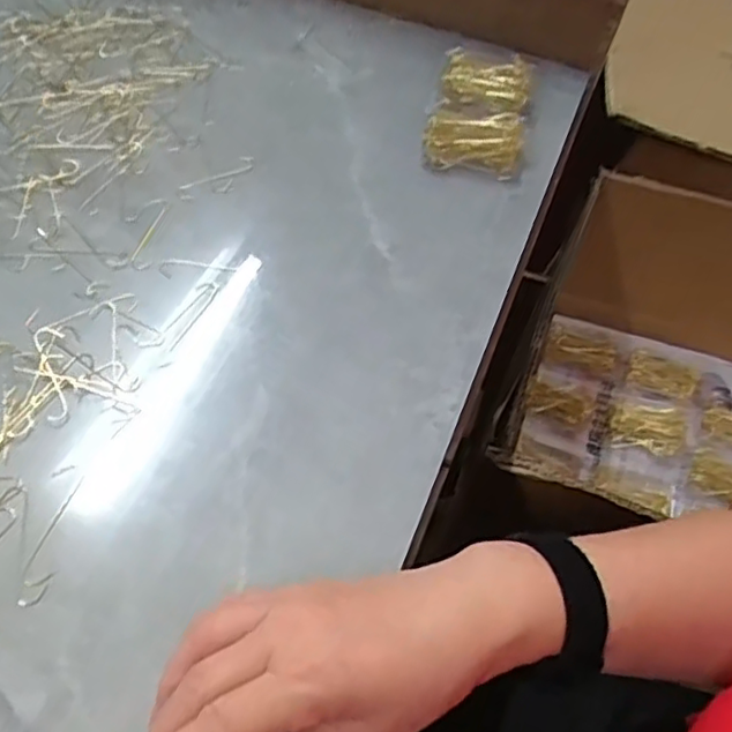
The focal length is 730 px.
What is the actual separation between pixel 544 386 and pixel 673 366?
14.2 cm

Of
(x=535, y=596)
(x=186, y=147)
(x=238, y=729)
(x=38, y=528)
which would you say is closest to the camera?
(x=238, y=729)

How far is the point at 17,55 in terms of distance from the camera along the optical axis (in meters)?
0.578

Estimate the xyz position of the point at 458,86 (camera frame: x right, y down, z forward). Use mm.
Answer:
(71, -215, 563)

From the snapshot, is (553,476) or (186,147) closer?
(553,476)

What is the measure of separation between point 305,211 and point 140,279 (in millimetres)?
124

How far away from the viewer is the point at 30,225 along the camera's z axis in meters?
0.472

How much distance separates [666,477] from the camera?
27.29 inches

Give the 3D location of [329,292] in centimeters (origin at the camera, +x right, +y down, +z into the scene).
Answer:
(-2.3, -4.5, 45.5)

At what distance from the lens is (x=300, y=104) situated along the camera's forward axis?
0.575 meters

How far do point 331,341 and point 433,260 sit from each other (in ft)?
0.318

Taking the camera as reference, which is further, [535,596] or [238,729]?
[535,596]

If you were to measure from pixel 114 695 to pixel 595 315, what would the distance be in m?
0.617

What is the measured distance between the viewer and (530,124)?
0.536 m

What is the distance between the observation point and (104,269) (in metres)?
0.456

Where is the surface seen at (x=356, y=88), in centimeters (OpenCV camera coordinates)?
(-0.8, -22.1, 58.5)

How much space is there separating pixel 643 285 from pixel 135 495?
0.553 m

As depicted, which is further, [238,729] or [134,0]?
[134,0]

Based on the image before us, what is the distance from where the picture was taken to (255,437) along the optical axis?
39.4cm

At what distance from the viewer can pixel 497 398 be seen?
0.732 m

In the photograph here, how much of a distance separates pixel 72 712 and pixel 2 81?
46.9cm

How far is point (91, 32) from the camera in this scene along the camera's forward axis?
2.007 ft

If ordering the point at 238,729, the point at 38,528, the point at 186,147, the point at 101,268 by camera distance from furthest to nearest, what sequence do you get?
1. the point at 186,147
2. the point at 101,268
3. the point at 38,528
4. the point at 238,729
